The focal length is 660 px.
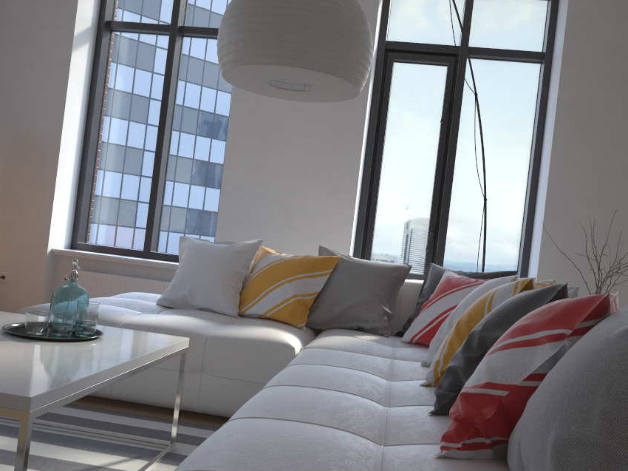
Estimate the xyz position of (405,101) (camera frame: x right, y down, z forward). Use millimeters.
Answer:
(720, -1047, 5134)

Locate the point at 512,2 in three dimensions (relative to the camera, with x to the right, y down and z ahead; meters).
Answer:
(1.53, -1.79, 5.05)

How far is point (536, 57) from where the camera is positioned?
494 cm

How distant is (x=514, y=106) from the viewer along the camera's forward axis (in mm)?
5018

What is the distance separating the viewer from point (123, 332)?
2.49m

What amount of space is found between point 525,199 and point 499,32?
1298mm

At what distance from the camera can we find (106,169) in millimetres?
5454

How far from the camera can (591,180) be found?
4479 mm

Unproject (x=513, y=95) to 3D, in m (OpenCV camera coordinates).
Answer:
(1.53, -1.07, 5.02)

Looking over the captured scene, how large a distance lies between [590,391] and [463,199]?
410 centimetres

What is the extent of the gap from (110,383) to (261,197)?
9.85 ft

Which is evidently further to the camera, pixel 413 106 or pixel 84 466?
pixel 413 106

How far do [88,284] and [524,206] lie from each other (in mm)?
3376

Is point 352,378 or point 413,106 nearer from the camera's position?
point 352,378

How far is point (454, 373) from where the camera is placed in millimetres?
1841

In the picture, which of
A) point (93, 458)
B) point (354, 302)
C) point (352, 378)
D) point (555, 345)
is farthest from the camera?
point (354, 302)

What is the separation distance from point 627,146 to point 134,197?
375cm

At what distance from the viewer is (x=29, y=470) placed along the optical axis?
2152 millimetres

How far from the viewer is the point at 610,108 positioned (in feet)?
14.7

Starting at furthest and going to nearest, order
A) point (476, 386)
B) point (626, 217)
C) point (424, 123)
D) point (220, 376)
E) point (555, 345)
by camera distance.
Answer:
point (424, 123), point (626, 217), point (220, 376), point (476, 386), point (555, 345)

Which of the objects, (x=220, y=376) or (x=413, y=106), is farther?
(x=413, y=106)

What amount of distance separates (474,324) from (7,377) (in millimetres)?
1415

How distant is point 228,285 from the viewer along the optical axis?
11.7 feet
